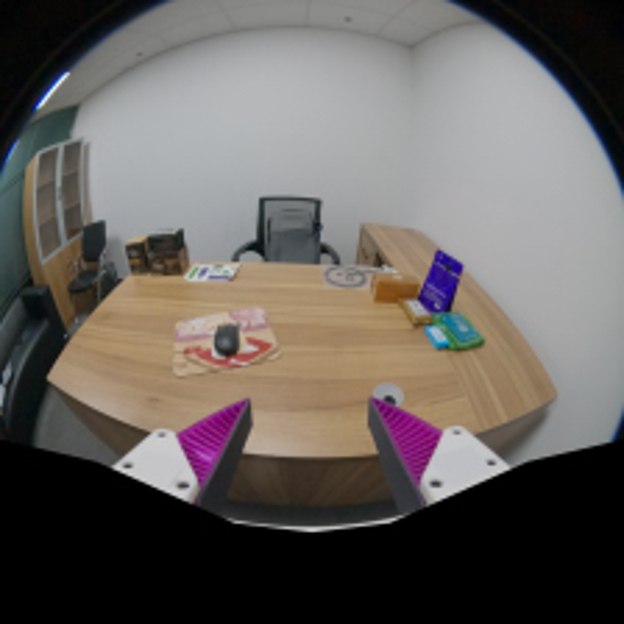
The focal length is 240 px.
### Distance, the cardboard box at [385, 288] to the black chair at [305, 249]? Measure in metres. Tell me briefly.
Approximately 0.812 m.

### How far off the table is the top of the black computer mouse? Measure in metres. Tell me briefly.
It reaches 0.036 m.

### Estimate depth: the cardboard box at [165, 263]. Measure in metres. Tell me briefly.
I'd estimate 0.800 m.

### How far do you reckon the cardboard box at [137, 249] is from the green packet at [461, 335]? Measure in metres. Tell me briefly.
1.177 m or so.

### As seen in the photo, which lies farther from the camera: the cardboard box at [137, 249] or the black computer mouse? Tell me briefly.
The cardboard box is further.

